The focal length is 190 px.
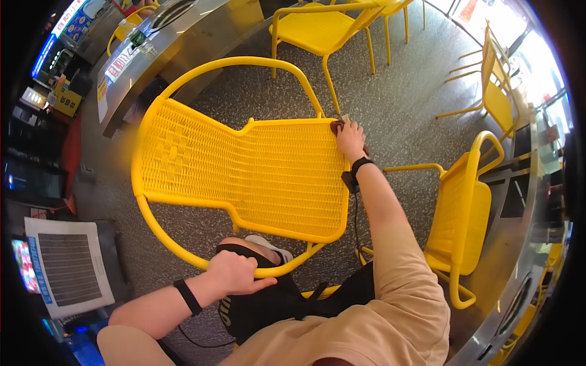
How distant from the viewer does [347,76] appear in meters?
1.139

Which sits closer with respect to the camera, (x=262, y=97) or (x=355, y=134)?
(x=355, y=134)

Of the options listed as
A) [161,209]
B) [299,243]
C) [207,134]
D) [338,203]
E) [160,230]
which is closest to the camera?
[160,230]

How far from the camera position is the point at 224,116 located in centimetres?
117.9

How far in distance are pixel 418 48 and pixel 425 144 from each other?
1.043 m

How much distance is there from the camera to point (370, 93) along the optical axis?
1112 millimetres

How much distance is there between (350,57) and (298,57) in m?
0.399

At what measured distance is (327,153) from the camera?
648 mm

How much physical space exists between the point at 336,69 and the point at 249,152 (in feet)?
3.133

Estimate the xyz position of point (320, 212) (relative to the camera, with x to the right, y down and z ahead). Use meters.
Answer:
(0.096, 0.126, 0.607)

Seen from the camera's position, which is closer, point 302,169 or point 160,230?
point 160,230

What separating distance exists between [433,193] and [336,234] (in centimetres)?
91.9

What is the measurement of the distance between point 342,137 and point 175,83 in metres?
0.515

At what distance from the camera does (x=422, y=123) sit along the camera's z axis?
1.066 metres

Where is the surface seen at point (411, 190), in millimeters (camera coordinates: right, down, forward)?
(763, 104, 1008)

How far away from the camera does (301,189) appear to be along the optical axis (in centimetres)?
63.0

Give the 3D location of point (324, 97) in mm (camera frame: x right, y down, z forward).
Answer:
(211, -491, 1117)

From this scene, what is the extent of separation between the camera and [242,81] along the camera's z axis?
48.17 inches

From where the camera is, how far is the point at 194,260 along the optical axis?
0.334m

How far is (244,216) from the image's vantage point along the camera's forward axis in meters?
0.631

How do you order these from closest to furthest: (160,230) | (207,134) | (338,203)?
1. (160,230)
2. (207,134)
3. (338,203)

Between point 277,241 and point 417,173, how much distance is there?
3.221 ft

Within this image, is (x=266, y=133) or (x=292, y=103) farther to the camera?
(x=292, y=103)
